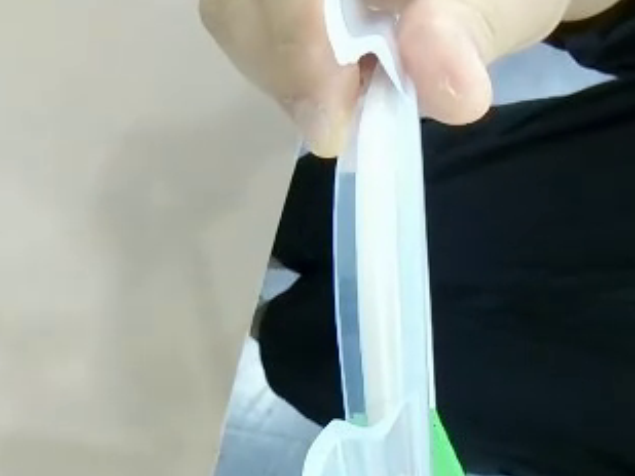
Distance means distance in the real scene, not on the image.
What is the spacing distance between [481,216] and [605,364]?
13.9 centimetres

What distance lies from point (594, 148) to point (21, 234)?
15.54 inches

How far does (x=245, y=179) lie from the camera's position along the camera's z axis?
1.940 feet

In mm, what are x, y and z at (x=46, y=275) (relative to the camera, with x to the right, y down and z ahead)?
(-195, 25, 514)

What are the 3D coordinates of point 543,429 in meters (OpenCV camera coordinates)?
(0.147, 0.125, 0.464)

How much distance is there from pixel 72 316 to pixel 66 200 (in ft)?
0.276

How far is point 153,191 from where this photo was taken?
55.6 centimetres

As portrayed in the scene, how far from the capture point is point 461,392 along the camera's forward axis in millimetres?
515

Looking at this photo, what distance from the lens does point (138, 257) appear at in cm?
54.7

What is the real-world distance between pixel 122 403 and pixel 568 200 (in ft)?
1.131

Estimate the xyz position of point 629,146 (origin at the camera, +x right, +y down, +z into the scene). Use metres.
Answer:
(0.193, -0.059, 0.436)

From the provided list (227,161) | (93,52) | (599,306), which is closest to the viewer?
(599,306)

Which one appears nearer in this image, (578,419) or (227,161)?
(578,419)

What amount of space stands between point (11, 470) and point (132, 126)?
268 millimetres

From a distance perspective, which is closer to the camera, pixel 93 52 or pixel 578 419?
pixel 578 419

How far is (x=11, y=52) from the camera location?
51.3cm

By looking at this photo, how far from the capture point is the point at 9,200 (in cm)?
50.6

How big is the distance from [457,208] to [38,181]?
0.303 meters

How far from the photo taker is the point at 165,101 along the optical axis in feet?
1.859

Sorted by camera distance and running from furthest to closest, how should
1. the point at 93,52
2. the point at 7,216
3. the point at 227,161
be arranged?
the point at 227,161 > the point at 93,52 > the point at 7,216

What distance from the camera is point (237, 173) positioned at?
59.0 centimetres

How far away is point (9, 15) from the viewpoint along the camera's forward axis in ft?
1.682

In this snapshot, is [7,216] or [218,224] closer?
[7,216]
